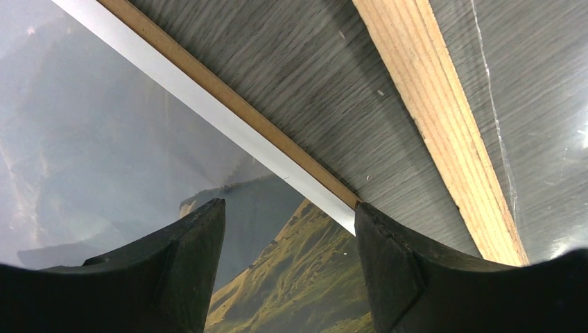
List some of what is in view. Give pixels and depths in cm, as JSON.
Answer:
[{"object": "brown backing board", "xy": [236, 109], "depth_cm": 12.4}, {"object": "frame rail", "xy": [443, 124], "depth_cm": 10.8}]

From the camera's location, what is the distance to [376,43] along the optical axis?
96 millimetres

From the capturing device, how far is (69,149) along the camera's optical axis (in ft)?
0.48

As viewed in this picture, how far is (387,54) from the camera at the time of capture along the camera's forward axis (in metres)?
0.10

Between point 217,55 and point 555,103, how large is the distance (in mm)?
130

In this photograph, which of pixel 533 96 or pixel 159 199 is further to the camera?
pixel 159 199

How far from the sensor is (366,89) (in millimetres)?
117

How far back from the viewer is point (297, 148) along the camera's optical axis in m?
0.13

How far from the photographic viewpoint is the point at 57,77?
123mm

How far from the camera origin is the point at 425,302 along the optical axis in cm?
6.9

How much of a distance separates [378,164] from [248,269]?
0.11m

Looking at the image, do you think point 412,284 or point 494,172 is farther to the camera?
point 494,172

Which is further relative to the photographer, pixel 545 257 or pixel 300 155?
pixel 545 257

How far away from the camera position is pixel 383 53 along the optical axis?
0.319 feet

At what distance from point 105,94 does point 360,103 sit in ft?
0.35

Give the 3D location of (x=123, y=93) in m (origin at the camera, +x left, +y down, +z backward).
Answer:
(0.071, -0.032, -0.125)

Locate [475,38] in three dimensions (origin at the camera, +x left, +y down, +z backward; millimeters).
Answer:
(-62, -45, -102)

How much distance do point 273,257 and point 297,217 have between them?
40mm
